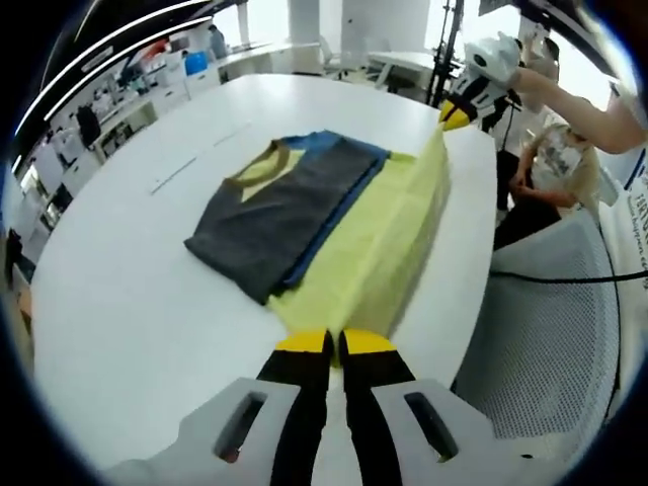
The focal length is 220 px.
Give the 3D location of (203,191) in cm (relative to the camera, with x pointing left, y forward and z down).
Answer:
(22.1, 31.0, -7.9)

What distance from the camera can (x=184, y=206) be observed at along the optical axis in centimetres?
29.3

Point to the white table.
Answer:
(122, 303)

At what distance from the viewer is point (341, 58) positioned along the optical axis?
8.379 feet

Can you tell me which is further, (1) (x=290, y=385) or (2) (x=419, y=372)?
(2) (x=419, y=372)

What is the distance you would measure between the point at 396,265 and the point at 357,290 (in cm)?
3.8

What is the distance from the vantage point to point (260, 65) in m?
2.032

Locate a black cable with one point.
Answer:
(568, 280)

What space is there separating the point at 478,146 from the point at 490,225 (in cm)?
29.2

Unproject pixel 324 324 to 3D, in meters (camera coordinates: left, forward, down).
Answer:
(0.009, 0.203, 0.086)

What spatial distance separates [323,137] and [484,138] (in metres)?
0.489

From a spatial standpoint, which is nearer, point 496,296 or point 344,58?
point 496,296

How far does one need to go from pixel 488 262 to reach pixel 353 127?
0.376m

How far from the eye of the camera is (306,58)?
2.347 metres

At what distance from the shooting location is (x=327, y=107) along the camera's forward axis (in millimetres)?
494

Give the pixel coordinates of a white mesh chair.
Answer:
(558,333)

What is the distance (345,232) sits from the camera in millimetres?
266

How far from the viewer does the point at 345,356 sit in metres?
0.085

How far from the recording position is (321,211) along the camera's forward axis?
27.9 centimetres

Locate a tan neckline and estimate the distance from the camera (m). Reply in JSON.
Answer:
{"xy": [259, 170], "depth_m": 0.329}

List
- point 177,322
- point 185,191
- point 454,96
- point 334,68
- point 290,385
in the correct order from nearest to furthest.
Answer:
1. point 290,385
2. point 177,322
3. point 454,96
4. point 185,191
5. point 334,68
